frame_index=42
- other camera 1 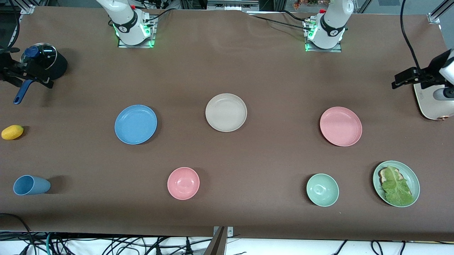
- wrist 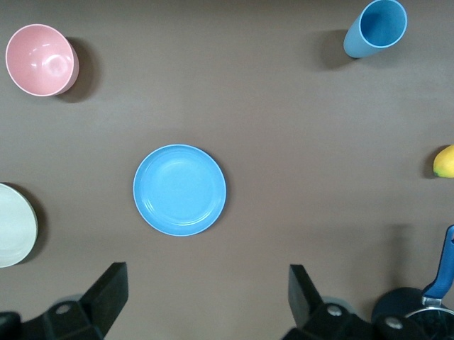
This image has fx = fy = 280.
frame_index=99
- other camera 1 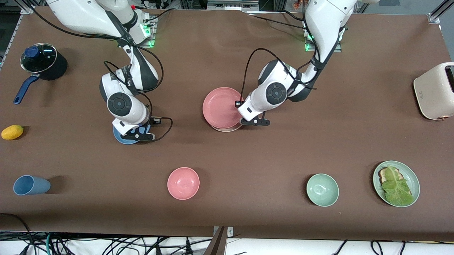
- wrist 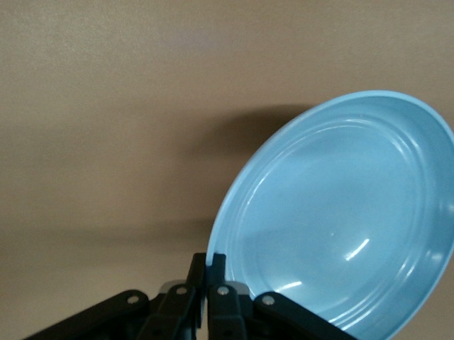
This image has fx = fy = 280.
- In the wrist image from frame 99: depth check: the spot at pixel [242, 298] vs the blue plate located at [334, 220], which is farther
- Probably the blue plate located at [334, 220].
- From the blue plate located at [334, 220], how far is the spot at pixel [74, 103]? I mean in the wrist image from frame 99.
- About 19.4 centimeters.
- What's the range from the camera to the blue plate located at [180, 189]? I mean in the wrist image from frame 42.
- The blue plate located at [180, 189] sits about 60.0 centimeters away.
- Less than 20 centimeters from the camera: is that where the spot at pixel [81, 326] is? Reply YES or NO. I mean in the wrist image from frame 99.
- YES.
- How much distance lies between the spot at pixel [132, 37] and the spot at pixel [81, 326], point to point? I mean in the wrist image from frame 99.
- I'd say 16.1 centimeters.
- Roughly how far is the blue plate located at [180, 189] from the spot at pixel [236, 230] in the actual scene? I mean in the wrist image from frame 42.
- 15.5 centimeters
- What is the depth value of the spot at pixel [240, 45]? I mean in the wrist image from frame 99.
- It's 18.1 centimeters away.
